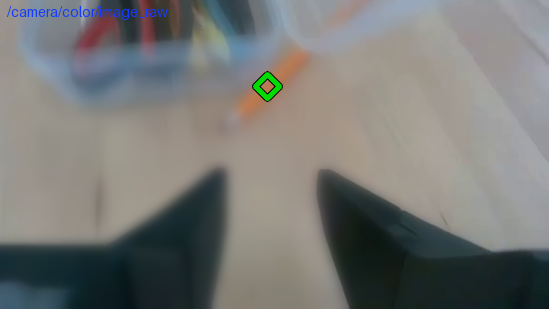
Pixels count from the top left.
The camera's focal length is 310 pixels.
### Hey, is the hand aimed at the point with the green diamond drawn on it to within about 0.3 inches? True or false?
False

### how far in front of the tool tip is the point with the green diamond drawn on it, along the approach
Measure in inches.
Approx. 3.4 inches

